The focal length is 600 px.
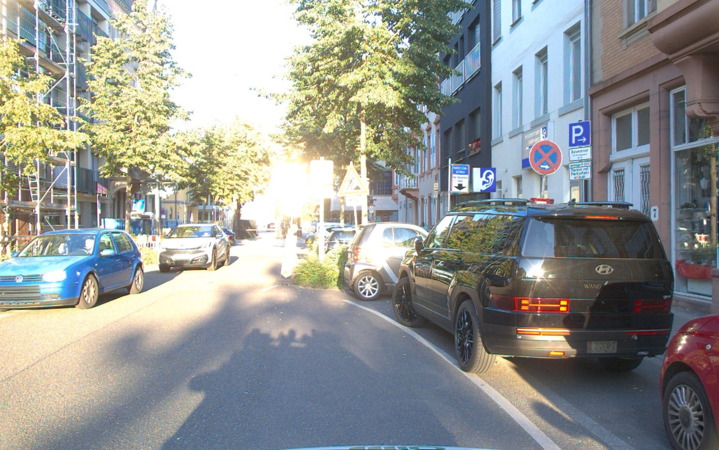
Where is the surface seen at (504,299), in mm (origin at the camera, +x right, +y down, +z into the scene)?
(1311, 699, 5687)

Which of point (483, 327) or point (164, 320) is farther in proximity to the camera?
point (164, 320)

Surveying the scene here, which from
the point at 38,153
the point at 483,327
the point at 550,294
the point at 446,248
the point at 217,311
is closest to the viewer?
the point at 550,294

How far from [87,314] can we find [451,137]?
22275 mm

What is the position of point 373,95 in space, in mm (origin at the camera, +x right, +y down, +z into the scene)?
(220, -3156, 15975)

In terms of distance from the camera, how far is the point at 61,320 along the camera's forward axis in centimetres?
984

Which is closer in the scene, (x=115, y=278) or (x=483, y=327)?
(x=483, y=327)

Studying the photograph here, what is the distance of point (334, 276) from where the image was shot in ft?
49.6

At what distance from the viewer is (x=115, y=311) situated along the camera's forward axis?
34.9 ft

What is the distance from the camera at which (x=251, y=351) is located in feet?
23.7

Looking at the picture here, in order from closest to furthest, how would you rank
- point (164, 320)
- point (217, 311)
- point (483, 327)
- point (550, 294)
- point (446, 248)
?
point (550, 294) → point (483, 327) → point (446, 248) → point (164, 320) → point (217, 311)

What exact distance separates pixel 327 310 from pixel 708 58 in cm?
716

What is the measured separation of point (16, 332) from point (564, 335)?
777cm

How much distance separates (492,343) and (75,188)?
27.4 m

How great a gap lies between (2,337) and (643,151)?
12086 mm

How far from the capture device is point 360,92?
16889mm

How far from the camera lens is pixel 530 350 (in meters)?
5.38

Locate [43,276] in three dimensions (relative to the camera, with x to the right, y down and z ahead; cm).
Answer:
(-550, 89, 1032)

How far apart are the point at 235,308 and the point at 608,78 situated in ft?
31.5

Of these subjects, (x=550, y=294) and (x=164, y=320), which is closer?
(x=550, y=294)

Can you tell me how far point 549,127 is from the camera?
55.3ft

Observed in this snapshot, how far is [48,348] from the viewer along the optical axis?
7.40m

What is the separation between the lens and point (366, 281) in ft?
42.7
